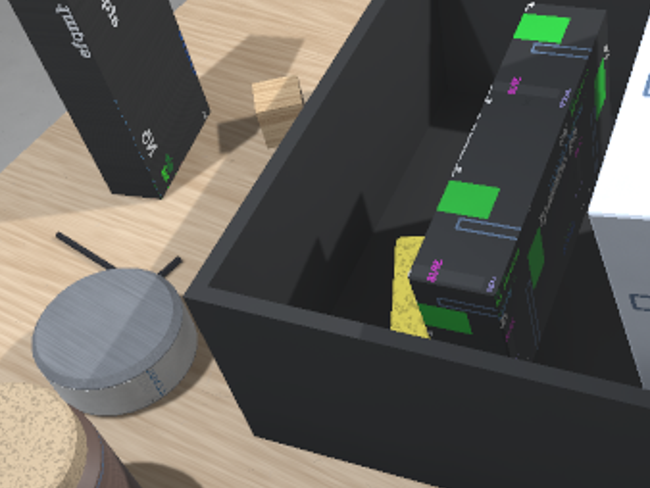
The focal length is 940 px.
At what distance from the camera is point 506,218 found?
0.40m

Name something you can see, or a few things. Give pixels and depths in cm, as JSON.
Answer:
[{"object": "box", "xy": [102, 25], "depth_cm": 57.7}, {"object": "can", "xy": [114, 341], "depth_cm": 53.0}]

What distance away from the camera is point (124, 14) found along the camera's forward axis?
0.60 metres

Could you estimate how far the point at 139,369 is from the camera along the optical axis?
51.6 cm

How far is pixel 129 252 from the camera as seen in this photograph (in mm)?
625

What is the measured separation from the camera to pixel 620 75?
59.8cm

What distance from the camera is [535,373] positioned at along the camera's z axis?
1.187ft
